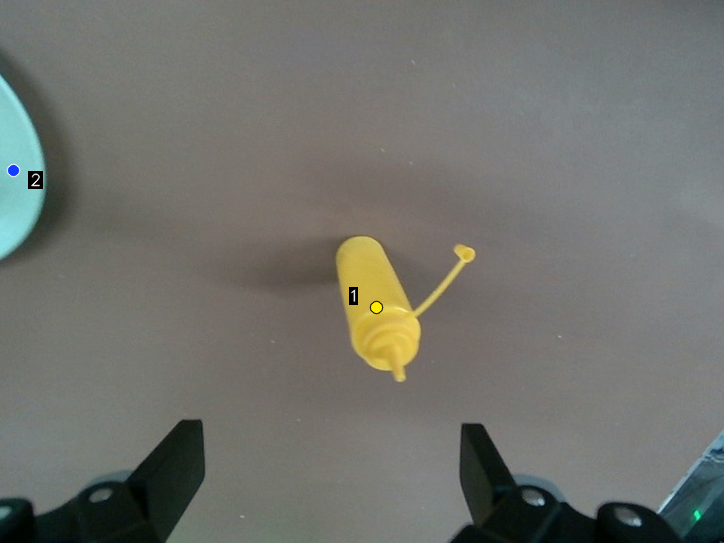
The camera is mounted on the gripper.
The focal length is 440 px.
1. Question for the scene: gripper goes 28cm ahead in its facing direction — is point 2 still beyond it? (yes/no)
no
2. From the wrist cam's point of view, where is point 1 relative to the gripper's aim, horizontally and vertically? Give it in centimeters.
2.0 to the right / 2.1 up
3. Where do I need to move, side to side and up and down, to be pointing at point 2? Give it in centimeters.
26.0 to the left / 11.9 up
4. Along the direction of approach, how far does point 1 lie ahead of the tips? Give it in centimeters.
14.0
